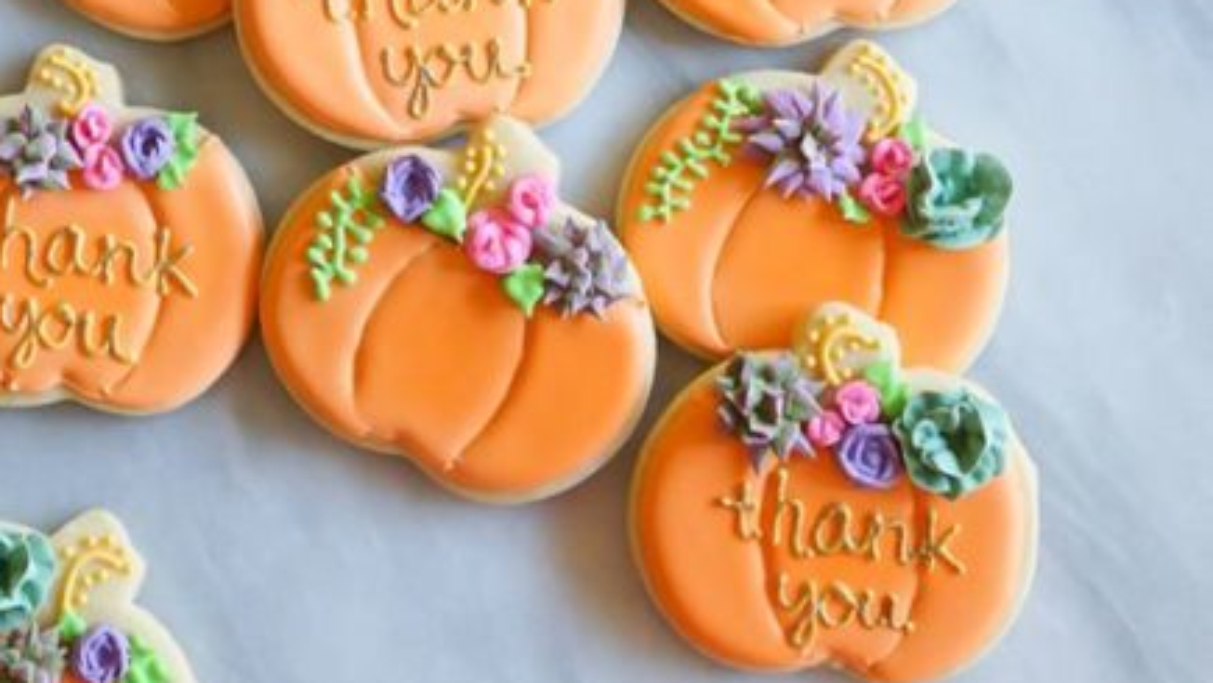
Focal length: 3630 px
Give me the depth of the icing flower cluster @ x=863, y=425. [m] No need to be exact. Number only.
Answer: 0.78
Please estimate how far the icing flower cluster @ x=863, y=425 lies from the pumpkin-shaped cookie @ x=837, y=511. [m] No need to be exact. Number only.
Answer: 0.02
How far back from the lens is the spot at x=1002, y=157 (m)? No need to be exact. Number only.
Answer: 0.82
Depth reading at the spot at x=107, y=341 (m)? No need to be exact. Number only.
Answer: 0.79
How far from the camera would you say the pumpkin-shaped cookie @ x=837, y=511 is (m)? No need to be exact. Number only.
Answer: 0.78
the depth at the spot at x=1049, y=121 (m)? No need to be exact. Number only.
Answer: 0.82
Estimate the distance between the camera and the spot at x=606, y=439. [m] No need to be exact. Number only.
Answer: 0.79
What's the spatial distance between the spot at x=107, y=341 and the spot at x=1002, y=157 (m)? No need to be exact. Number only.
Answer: 0.20
